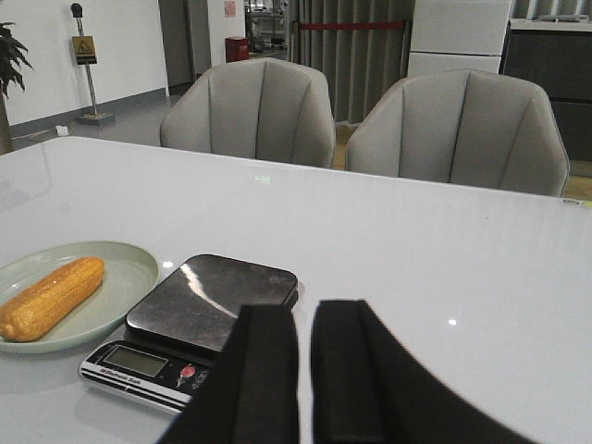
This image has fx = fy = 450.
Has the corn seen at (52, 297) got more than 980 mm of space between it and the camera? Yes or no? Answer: no
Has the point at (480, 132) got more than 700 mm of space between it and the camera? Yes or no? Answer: yes
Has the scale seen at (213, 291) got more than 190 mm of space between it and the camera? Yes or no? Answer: yes
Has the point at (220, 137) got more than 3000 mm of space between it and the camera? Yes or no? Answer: no
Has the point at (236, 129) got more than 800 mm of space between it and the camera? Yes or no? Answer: yes
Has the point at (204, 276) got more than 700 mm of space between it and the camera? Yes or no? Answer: no
